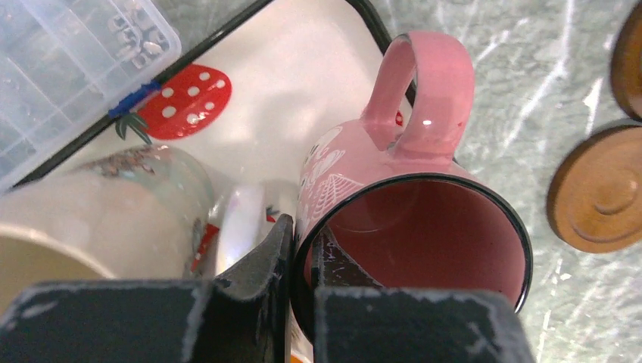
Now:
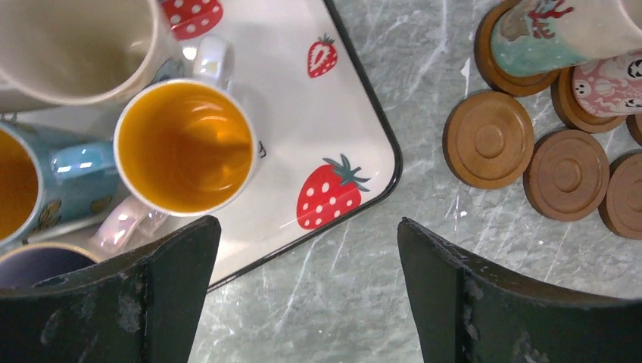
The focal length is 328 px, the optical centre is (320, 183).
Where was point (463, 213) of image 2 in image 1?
[566, 276]
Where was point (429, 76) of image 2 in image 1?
[535, 117]
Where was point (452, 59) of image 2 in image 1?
[573, 85]
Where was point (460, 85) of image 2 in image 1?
[581, 121]
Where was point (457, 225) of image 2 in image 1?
[556, 290]
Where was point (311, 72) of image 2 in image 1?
hidden
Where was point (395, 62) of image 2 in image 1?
[486, 107]
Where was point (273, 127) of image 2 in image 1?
hidden
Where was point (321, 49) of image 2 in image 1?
hidden
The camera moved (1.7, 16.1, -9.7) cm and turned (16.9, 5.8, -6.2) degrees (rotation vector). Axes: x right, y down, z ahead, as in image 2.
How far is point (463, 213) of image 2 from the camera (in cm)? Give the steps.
Same point in image 1: (566, 276)
Lens distortion: small
Corrected for the turn = (566, 276) rotated by (-16.9, -5.8, 6.2) degrees = (532, 410)
Shift in y = 410 - 213 = 197 px
Pixels from centre = 410 - 183 = 227 px
Depth = (focal length × move down - pixels from centre × move ahead) / shift = (328 × 16.1 - 227 × (-9.7)) / 197 = (5280.8 - (-2201.9)) / 197 = 7482.7 / 197 = 38.0 cm
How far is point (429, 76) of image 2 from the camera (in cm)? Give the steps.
Same point in image 1: (535, 117)
Lens distortion: small
Corrected for the turn = (535, 117) rotated by (-16.9, -5.8, 6.2) degrees = (490, 236)
Shift in y = 236 - 76 = 160 px
Pixels from centre = 236 - 183 = 53 px
Depth = (focal length × move down - pixels from centre × move ahead) / shift = (328 × 16.1 - 53 × (-9.7)) / 160 = (5280.8 - (-514.1)) / 160 = 5794.9 / 160 = 36.2 cm
